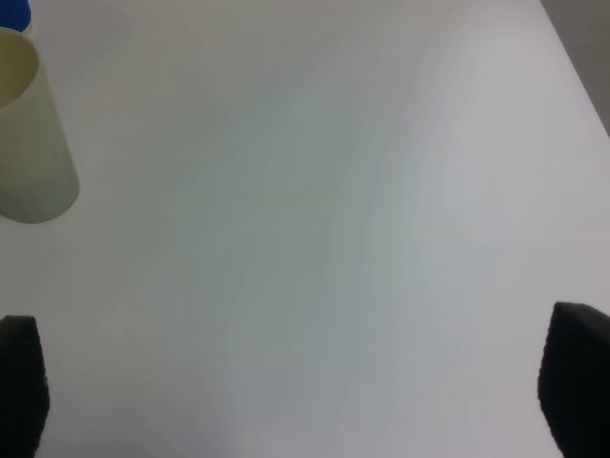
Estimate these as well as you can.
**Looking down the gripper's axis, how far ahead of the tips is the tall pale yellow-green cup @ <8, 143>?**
221mm

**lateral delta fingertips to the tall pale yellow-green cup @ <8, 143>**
Left 146mm

